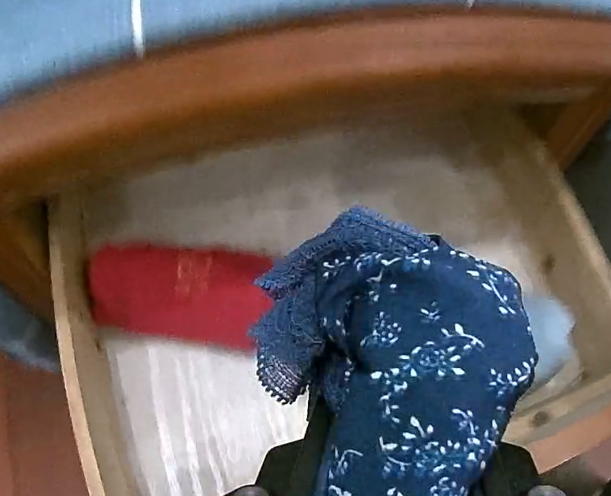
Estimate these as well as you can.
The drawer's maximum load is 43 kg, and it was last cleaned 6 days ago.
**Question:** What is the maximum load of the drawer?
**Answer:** 43 kg

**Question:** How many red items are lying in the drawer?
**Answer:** Just one

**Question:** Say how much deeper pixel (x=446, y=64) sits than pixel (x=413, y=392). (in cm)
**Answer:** 8.2

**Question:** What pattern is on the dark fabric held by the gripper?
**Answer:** It has a pattern of small white flowers and leafy sprigs.

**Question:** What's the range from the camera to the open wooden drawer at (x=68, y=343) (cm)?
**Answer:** 27.4

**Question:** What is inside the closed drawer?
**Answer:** The drawer is actually open.

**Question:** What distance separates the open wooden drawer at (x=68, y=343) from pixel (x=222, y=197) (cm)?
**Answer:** 17.0

